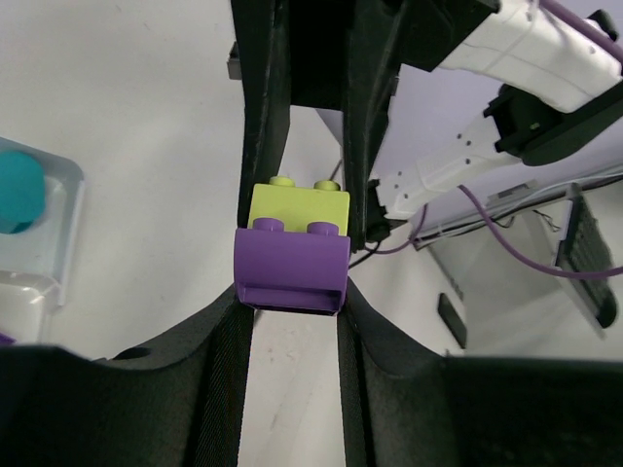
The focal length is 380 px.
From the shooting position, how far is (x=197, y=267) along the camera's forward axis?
461mm

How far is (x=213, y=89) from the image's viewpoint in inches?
23.07

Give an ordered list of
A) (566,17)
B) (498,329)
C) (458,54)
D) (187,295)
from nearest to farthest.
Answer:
(458,54)
(566,17)
(187,295)
(498,329)

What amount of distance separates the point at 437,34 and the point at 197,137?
1.245 feet

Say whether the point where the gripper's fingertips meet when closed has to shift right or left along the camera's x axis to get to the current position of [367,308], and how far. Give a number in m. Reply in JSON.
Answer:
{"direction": "right", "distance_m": 0.022}

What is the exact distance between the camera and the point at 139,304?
39.4 cm

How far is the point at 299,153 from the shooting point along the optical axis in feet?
2.334

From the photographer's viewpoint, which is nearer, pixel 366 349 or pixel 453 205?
pixel 366 349

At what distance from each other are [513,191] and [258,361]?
663 millimetres

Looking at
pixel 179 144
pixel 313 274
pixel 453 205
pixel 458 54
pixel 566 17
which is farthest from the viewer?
pixel 453 205

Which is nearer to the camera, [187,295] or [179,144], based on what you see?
[187,295]

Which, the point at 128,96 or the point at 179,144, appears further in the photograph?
the point at 179,144

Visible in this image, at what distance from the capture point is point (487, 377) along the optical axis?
0.035m

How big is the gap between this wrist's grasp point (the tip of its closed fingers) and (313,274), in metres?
0.047

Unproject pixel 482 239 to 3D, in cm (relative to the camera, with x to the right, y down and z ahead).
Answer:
(49.7, 1.1, 109.5)

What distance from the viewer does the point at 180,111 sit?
519 millimetres

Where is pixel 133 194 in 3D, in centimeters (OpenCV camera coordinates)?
(-19.9, -4.7, 42.8)

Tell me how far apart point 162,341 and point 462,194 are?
890 millimetres

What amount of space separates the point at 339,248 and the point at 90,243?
0.354 meters

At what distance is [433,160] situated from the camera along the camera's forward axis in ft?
1.645

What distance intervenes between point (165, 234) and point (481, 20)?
1.213 feet

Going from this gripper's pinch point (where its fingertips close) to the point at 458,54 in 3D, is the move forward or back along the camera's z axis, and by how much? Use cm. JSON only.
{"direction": "forward", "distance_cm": 12.6}

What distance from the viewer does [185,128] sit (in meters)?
0.517

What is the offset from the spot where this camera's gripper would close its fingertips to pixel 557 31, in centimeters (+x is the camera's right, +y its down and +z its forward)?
(19.4, -17.3, 13.7)

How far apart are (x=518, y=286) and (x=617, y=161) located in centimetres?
49.6

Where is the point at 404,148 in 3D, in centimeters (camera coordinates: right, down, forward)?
(21.0, -19.5, 84.7)

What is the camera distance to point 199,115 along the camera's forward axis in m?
0.545
